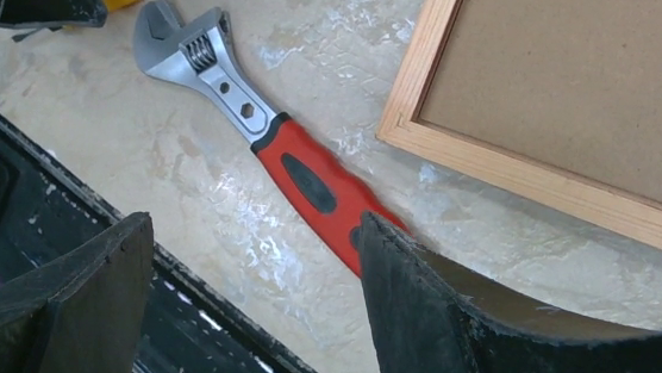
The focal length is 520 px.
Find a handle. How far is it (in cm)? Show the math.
Position in the image: (329, 194)
Edge pixels: (299, 214), (345, 169)
Size in pixels = √((345 - 299)² + (214 - 169)²) = 64 px
True size ≈ 3.4 cm
Distance = focal length × true size / size in pixels = 520 × 3.4 / 64 = 27.6 cm
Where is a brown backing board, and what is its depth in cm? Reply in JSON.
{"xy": [507, 128], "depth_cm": 22.8}
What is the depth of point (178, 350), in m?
0.329
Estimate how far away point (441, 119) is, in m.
0.242
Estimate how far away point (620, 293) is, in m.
0.213
